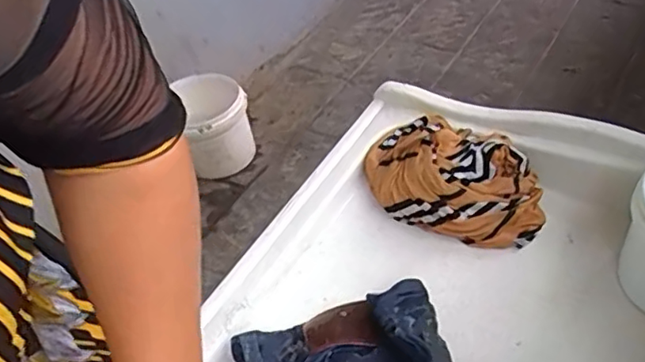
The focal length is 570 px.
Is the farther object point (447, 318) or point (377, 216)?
point (377, 216)

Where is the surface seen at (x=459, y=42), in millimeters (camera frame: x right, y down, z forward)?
(540, -540, 2217)

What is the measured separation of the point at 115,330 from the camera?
1.298 feet

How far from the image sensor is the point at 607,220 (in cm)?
56.4

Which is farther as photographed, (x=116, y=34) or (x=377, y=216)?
(x=377, y=216)

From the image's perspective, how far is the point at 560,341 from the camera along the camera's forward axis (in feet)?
1.60

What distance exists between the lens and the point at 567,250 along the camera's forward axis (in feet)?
1.83

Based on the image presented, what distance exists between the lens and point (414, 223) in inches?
23.07

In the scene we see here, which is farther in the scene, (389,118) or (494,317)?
(389,118)

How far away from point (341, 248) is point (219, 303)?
0.419ft

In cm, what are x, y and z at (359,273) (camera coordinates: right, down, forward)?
(3.8, 9.1, 55.4)

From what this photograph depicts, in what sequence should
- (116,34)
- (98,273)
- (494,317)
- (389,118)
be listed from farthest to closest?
(389,118) → (494,317) → (98,273) → (116,34)

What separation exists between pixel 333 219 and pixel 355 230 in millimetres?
26

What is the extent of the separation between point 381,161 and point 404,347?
23.3 cm

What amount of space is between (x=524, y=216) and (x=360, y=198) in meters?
0.17

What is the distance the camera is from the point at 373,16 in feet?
7.99

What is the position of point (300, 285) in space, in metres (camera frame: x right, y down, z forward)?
(-0.019, 0.099, 0.545)

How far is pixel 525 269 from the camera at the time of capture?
0.54 m

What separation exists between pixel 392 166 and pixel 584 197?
20.9 cm

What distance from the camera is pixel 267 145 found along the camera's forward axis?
189.3cm

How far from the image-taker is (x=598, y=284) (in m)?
0.53

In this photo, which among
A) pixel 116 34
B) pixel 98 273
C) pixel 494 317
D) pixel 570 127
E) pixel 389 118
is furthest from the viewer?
pixel 389 118

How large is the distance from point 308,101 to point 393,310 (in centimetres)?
161.8
